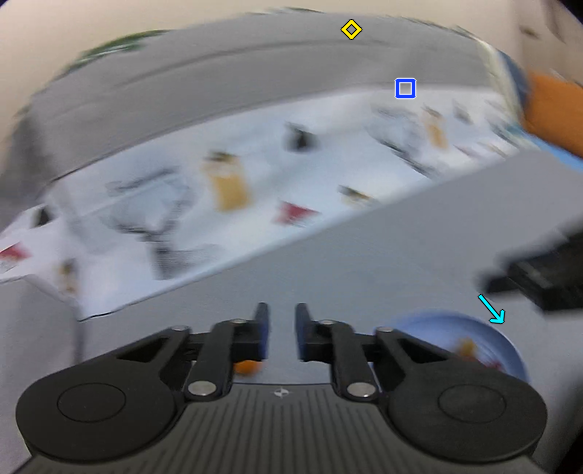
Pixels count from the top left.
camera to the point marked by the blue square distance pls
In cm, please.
Approximately 59.3 centimetres.
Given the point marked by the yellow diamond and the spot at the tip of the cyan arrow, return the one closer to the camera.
The spot at the tip of the cyan arrow is nearer the lens.
